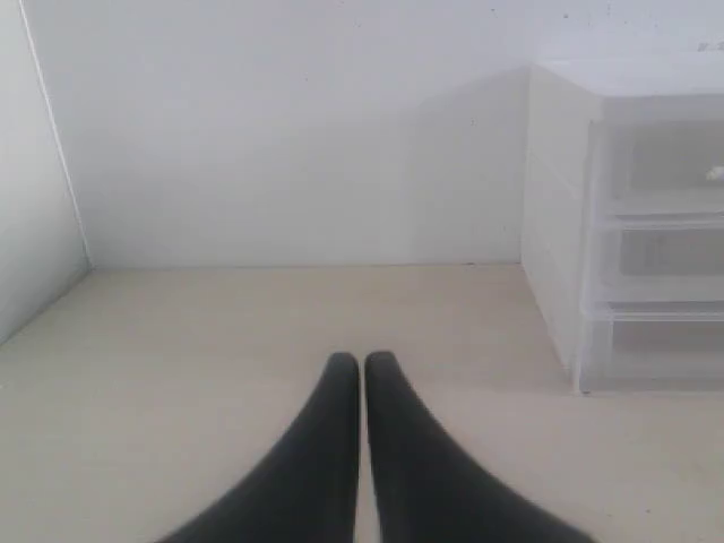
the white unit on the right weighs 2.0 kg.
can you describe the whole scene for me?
two dark gripper fingers point out over a bare beige surface, with plain white walls at the back and on the left. on the right there's a white unit with three sections stacked one above another. nothing is sitting on the open part of the surface.
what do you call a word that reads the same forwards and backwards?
a palindrome
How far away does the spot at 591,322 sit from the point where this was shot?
Depth: 0.434 m.
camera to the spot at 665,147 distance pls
0.389 m from the camera.
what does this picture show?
a mostly empty light-coloured surface with pale walls around it, a white unit with three drawer-like sections on the right, and two dark gripper fingers at the bottom.
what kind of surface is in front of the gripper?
a plain, pale beige surface
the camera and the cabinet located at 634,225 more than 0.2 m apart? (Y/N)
Y
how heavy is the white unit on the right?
it weighs 2.0 kg.
